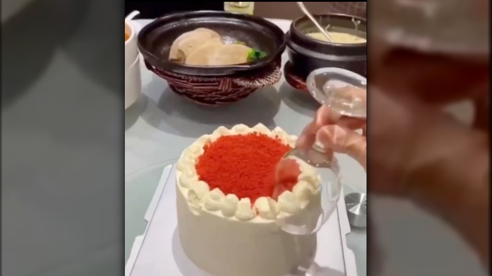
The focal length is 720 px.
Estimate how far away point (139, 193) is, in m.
0.953
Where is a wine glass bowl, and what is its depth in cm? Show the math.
Pixel: (316, 203)
Endpoints: (301, 234), (332, 154)
Size in the image = √((332 - 301)² + (234 - 154)²) = 86 px
Real size ≈ 9.8 cm
Depth = focal length · real size / size in the image = 720 · 9.8 / 86 = 82.0 cm
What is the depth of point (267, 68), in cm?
104.7
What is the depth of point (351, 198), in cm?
93.1
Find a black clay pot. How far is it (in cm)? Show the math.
Pixel: (219, 23)
Endpoints: (138, 41), (284, 40)
Size in the image = √((284 - 138)² + (41 - 40)²) = 146 px
Real size ≈ 23.4 cm
Depth = focal length · real size / size in the image = 720 · 23.4 / 146 = 115.4 cm
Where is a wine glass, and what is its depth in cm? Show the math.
Pixel: (320, 155)
Endpoints: (305, 234), (342, 69)
Size in the image = √((342 - 305)² + (234 - 69)²) = 169 px
Real size ≈ 18.7 cm
Depth = focal length · real size / size in the image = 720 · 18.7 / 169 = 79.7 cm
